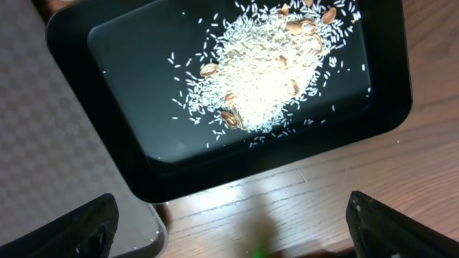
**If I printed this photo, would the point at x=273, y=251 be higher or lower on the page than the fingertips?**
lower

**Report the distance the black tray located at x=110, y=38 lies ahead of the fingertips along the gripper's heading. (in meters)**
0.162m

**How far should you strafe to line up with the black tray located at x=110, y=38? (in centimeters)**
11.2cm to the left

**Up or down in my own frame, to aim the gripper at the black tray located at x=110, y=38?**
up

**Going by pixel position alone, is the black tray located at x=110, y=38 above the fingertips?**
yes

